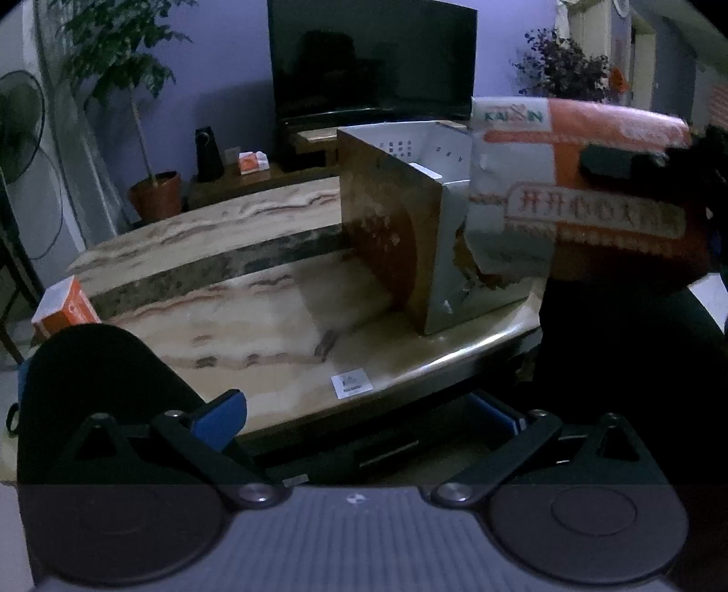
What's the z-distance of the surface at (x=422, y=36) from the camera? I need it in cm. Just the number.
124.0
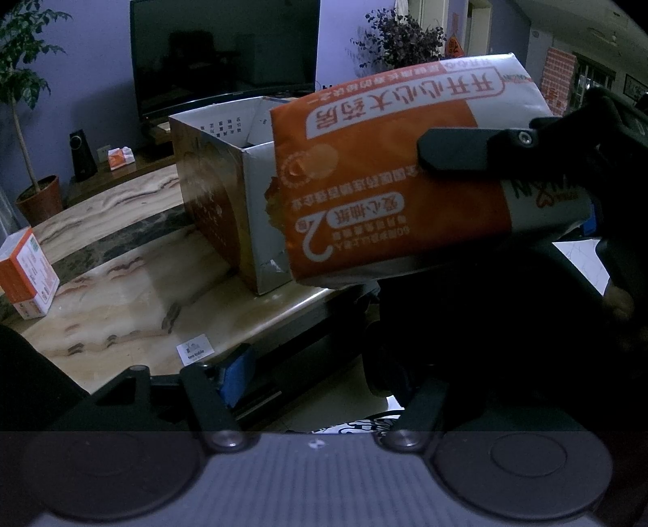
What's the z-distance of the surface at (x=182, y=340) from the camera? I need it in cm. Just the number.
35.6
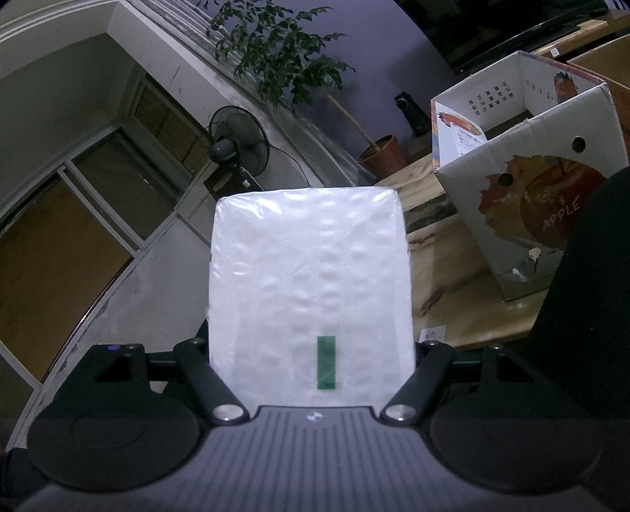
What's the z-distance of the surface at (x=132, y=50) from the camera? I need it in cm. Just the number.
136.6
